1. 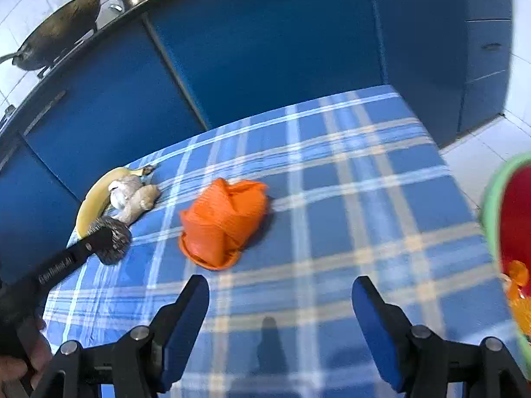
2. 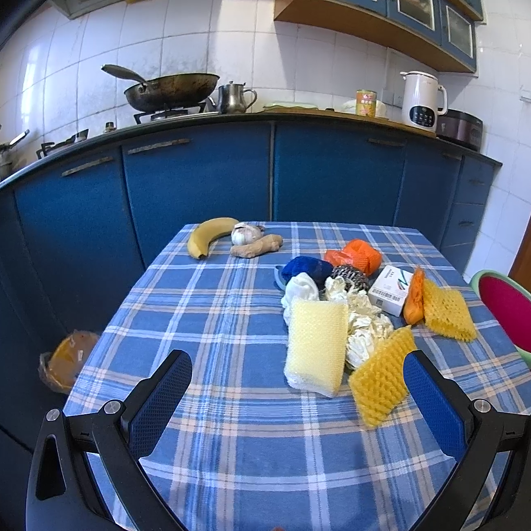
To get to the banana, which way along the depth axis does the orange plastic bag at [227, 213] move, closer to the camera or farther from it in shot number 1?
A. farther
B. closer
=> A.
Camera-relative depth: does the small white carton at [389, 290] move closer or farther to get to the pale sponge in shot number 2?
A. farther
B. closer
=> B.
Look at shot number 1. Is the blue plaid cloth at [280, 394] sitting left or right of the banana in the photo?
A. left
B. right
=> B.
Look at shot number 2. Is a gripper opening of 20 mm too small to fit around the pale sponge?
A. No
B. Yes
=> B.
